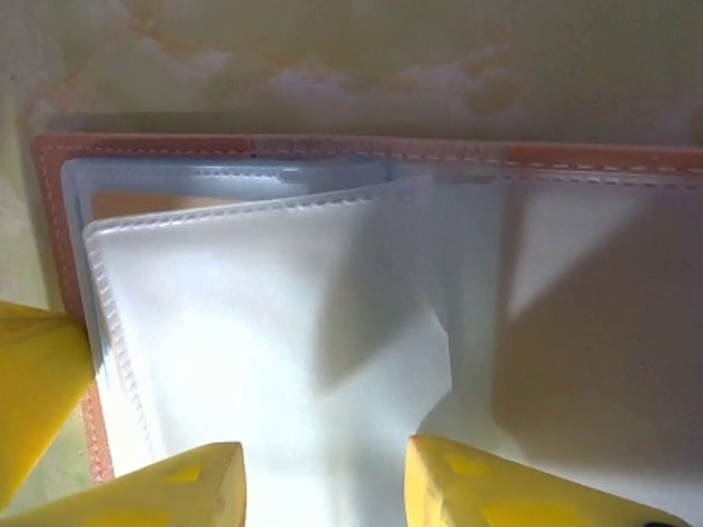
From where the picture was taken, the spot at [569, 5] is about 7.9 centimeters away.
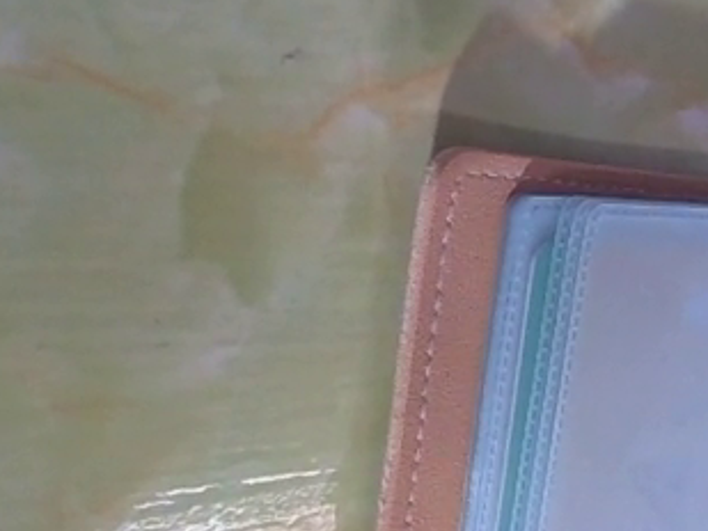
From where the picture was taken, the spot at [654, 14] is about 13.4 centimeters away.
